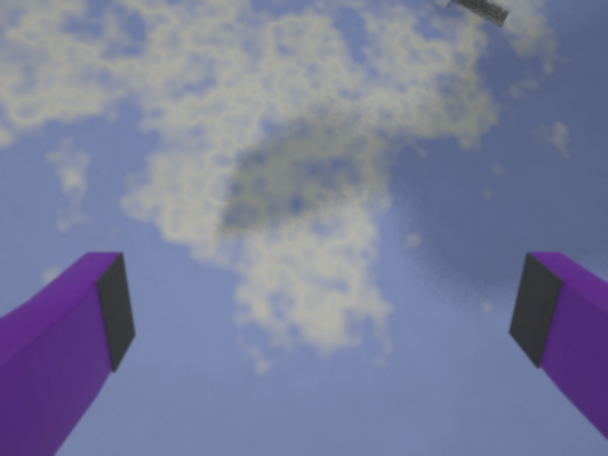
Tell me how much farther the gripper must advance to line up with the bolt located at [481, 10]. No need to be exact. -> Approximately 0.12 metres.
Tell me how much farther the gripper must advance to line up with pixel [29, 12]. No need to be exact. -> Approximately 0.11 metres.
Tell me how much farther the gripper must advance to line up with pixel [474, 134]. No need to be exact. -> Approximately 0.09 metres.
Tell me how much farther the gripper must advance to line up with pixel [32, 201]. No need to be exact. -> Approximately 0.06 metres.
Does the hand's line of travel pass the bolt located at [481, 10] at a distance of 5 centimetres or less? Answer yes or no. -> no
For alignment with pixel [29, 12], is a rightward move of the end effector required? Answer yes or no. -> no
